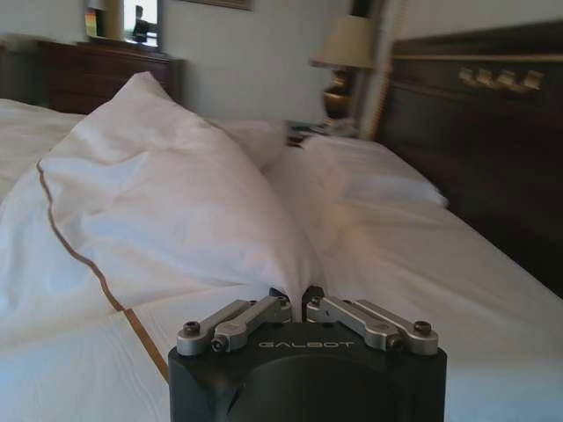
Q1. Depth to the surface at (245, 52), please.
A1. ~3.4 meters

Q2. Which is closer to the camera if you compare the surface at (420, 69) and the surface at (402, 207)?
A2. the surface at (402, 207)

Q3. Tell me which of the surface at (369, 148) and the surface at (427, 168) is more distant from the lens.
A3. the surface at (369, 148)

